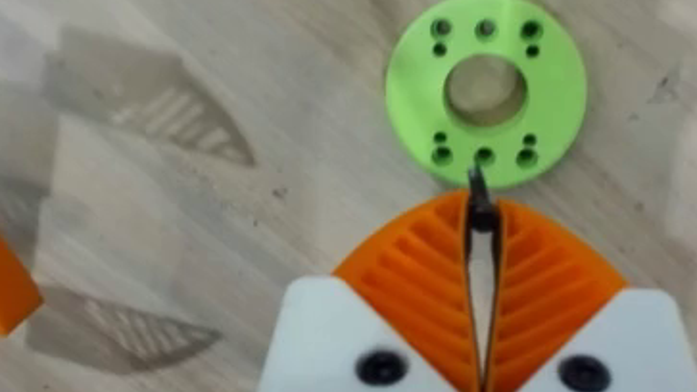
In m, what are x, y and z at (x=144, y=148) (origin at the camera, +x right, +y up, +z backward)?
(-0.098, 0.023, -0.365)

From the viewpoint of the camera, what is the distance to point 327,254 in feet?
1.205

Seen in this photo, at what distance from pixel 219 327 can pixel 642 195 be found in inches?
9.14

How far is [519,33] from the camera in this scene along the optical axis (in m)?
0.289

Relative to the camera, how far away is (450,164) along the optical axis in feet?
1.052

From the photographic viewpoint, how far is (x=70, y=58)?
0.354 meters

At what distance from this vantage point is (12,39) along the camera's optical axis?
14.03 inches

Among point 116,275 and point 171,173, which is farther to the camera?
point 116,275

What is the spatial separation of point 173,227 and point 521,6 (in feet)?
0.682

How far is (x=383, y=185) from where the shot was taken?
0.347 meters

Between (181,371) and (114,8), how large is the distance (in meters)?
0.197

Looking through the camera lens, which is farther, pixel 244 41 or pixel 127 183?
pixel 127 183

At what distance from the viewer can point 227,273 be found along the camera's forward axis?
0.383 metres

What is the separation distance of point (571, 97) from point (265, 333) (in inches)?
8.14

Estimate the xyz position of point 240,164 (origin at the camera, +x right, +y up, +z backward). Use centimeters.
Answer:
(-5.2, 1.6, -35.8)

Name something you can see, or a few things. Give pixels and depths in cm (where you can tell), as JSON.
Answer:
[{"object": "thin dark screw", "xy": [479, 200]}, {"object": "disc", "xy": [484, 89], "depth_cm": 31.6}]

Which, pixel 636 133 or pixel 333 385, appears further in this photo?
pixel 636 133

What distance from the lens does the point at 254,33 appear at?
1.086 feet
